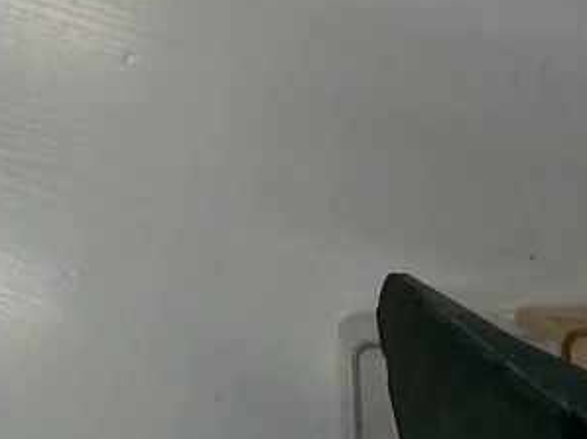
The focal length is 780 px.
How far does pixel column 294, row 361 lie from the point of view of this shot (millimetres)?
376 millimetres.
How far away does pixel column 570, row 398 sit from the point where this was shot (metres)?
0.092 metres.
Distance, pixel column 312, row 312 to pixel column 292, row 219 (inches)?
1.8 inches.
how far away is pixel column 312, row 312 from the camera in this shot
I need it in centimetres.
37.5 centimetres.
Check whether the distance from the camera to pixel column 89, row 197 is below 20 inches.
Yes.
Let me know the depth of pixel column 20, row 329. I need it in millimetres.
362 millimetres.
